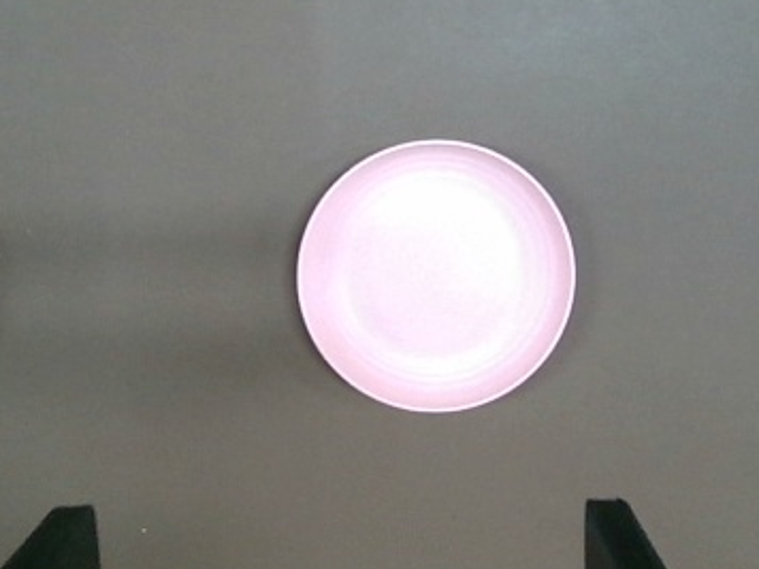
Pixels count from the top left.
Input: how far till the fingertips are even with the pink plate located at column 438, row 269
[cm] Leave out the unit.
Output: 43.7
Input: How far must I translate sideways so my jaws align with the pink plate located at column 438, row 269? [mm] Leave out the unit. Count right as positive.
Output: 44
